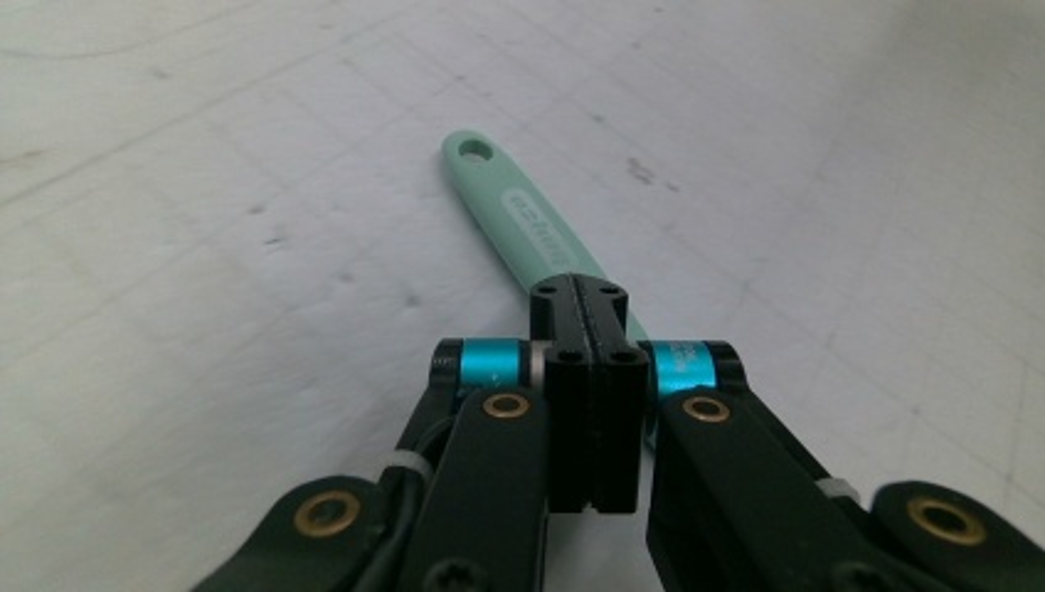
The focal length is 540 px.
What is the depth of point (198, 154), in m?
0.120
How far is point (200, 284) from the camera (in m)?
0.106
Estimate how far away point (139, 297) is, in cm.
10.2
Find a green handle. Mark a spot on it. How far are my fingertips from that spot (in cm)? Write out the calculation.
Where the fingertips would meet: pixel (568, 331), depth ≈ 11.4 cm
Green handle: pixel (538, 245), depth ≈ 10.3 cm
Ahead = object depth − fingertip depth = 10.3 − 11.4 = -1.1 cm
Right of the fingertips ≈ -0.7 cm
Down from the fingertips ≈ -1.7 cm
Total distance = √(ahead² + right² + down²) = √((-1.1)² + (-0.7)² + (-1.7)²) = 2.1 cm
